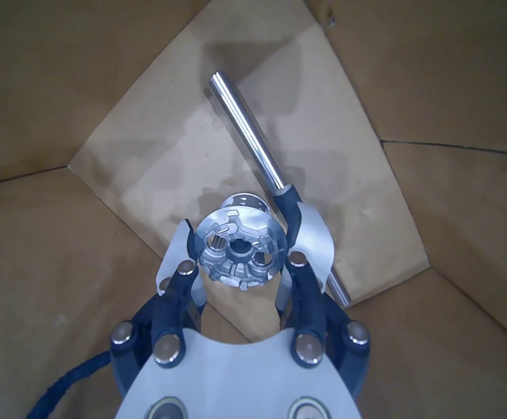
* **the silver metal hub located at 241,246 width (real):** 2.1 in.
* **the silver metal hub located at 241,246 distance from lens:** 4.8 in.
* **the polished steel rod located at 245,131 distance from viewpoint:** 5.2 in.
